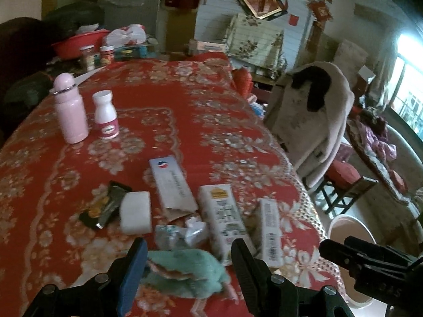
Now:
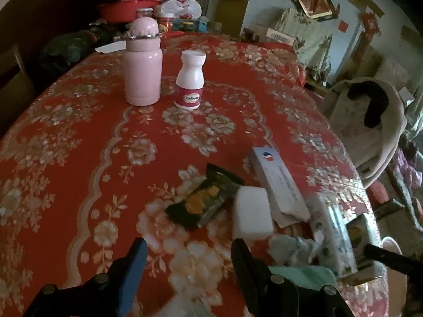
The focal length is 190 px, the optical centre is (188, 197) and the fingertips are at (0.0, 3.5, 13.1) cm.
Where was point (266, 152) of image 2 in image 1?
[161, 161]
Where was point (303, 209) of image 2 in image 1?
[190, 202]
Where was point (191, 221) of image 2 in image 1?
[93, 223]
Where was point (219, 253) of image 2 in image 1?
[115, 245]
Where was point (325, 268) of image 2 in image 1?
[199, 250]
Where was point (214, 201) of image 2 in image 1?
[106, 207]
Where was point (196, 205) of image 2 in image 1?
[95, 212]
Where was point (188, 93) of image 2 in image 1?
[104, 126]
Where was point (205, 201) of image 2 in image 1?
[101, 207]
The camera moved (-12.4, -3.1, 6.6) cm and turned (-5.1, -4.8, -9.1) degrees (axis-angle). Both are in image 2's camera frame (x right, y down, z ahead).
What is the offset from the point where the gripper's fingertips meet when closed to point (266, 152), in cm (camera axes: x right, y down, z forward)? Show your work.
Same point in image 1: (161, 161)
Lens distortion: too large to triangulate
Depth ≈ 26.1 cm
Right of the camera ≈ 11.6 cm
Down from the camera ≈ -6.7 cm
Offset = (right, down, depth) - fingertips = (11.6, -6.7, 26.1) - (0.0, 3.5, 13.1) = (11.6, -10.2, 13.0) cm
Between the fingers? no
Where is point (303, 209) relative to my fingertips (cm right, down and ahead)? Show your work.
Same point in image 1: (190, 202)
Lens distortion: too large to triangulate
Depth ≈ 21.5 cm
Right of the camera ≈ 15.0 cm
Down from the camera ≈ 1.6 cm
Offset = (right, down, depth) - fingertips = (15.0, 1.6, 21.5) - (0.0, 3.5, 13.1) = (15.0, -1.9, 8.4) cm
Between the fingers? no
